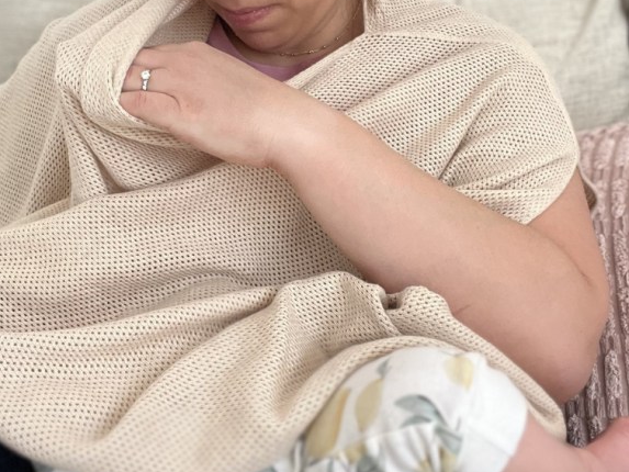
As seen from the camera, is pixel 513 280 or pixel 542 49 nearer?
pixel 513 280

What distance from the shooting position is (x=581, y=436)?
1.05m

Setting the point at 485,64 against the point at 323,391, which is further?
the point at 485,64

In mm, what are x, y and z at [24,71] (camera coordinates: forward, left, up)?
(1143, 345, 195)

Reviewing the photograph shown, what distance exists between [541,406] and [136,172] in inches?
17.2

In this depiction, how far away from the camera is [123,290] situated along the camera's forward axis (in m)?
0.93

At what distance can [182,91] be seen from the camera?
2.90 ft

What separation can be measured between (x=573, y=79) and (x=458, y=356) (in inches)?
29.7

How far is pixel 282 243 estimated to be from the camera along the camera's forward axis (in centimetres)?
96

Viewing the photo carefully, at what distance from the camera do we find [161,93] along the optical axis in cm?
89

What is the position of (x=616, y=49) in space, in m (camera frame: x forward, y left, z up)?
(1.38, -0.42, 0.26)

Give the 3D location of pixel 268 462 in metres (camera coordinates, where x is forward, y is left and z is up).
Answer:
(0.74, 0.03, -0.17)

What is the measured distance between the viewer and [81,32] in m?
1.05

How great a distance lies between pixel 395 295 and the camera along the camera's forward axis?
0.85 m

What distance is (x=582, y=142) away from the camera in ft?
4.01

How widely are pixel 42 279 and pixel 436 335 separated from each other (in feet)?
1.20

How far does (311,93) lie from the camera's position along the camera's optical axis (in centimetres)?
100

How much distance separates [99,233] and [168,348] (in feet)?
0.48

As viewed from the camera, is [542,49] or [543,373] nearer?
[543,373]

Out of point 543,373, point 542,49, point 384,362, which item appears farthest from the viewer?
point 542,49

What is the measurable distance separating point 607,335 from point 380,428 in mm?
442

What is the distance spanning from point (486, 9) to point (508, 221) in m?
0.59

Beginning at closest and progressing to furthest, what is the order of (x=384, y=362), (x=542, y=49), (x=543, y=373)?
(x=384, y=362)
(x=543, y=373)
(x=542, y=49)
